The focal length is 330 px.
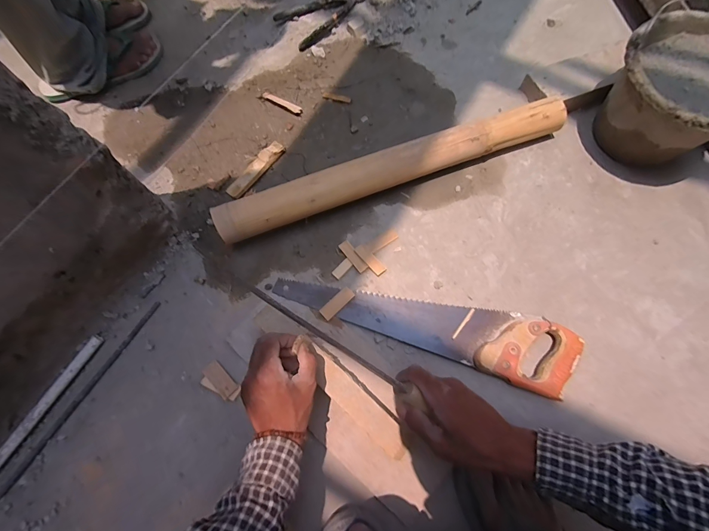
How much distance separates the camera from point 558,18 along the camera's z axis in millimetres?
776

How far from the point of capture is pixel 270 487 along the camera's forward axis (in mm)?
327

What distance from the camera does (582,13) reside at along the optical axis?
774mm

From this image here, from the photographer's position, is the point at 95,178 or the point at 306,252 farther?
the point at 306,252

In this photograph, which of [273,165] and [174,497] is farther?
[273,165]

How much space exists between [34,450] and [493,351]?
70.6cm

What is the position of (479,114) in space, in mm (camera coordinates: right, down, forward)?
(262, -318, 697)

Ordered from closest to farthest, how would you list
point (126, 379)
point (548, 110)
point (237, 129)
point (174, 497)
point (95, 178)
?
point (95, 178) < point (174, 497) < point (126, 379) < point (548, 110) < point (237, 129)

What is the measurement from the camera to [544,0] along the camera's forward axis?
0.797 metres

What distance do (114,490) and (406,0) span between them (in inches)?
44.19

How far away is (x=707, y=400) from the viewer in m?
0.510

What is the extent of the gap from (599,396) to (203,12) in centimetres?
117.7

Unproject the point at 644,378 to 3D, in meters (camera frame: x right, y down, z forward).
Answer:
(0.460, 0.179, 0.527)

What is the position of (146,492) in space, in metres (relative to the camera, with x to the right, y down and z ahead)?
(-0.298, 0.326, 0.480)

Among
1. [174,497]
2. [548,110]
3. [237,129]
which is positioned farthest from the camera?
[237,129]

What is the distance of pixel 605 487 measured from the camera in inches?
11.84

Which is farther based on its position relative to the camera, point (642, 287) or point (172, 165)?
point (172, 165)

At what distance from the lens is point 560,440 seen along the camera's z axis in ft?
1.112

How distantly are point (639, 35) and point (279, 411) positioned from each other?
774mm

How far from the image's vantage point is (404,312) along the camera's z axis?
0.554 metres

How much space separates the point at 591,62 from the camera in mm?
671

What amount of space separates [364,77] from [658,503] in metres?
0.801

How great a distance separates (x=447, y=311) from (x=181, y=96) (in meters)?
0.722
